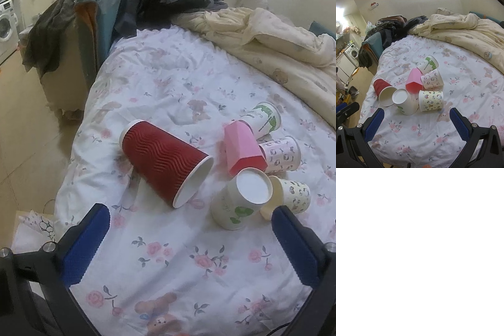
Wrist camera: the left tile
[request] What length does the red cup at (164, 159) have? Use mm. Digits only.
[reply] 140
[request] the red cup at (164, 159), width
Use mm. Digits only.
[reply] 75
[request] Let me check the distance from the red cup at (164, 159) to the bed at (176, 262). Use mm. Digits only.
[reply] 134
[request] From this vantage point, how far off is the bed at (176, 262)? Use mm. Digits only.
[reply] 215
[request] Estimate the distance between the camera and the red cup at (164, 159). Use mm. Digits only.
[reply] 237
